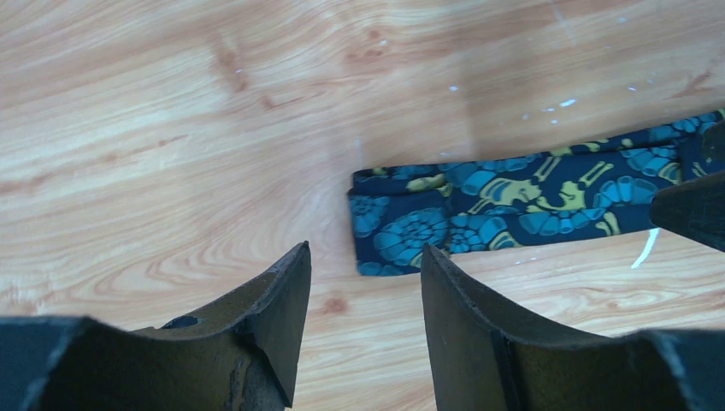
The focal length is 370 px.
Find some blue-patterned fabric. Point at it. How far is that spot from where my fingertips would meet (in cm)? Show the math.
Where the fingertips would meet: pixel (365, 252), depth ~ 14.9 cm
Blue-patterned fabric: pixel (572, 193), depth ~ 22.0 cm
Forward = object depth - fingertip depth = 22.0 - 14.9 = 7.1 cm
Right of the fingertips ~ 12.3 cm
Down from the fingertips ~ -2.7 cm
Straight-line distance = sqrt(forward**2 + right**2 + down**2) = sqrt(7.1**2 + 12.3**2 + (-2.7)**2) = 14.5 cm
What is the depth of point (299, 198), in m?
0.24
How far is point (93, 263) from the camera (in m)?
0.26
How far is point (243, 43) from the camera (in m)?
0.23
